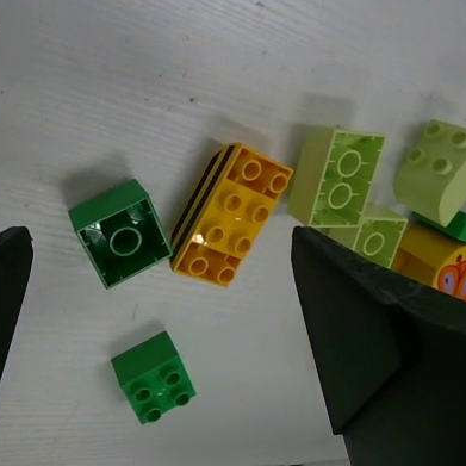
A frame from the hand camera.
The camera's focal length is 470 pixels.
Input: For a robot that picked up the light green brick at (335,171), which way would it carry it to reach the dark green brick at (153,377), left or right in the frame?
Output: Left
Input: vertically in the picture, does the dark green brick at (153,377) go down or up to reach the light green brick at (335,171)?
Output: Up
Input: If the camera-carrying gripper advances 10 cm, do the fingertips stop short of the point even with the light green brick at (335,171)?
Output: No
